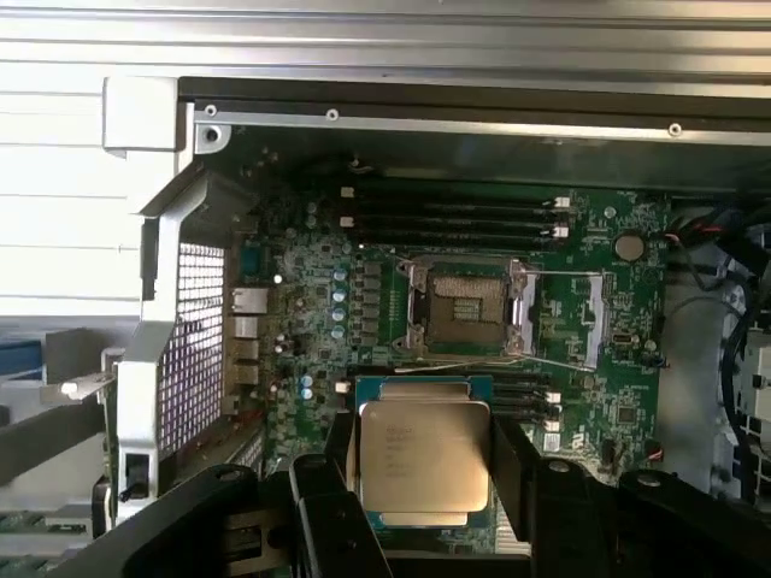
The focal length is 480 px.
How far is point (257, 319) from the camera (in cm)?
32.3
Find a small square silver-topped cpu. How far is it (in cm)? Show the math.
Location: (424, 446)
Edge pixels: (425, 399), (425, 512)
Apparent size = 512 - 399 = 113 px
Physical size ≈ 3.2 cm
Depth = focal length × physical size / apparent size = 480 × 3.2 / 113 = 13.6 cm
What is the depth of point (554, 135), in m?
0.194
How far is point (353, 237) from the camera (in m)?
0.344
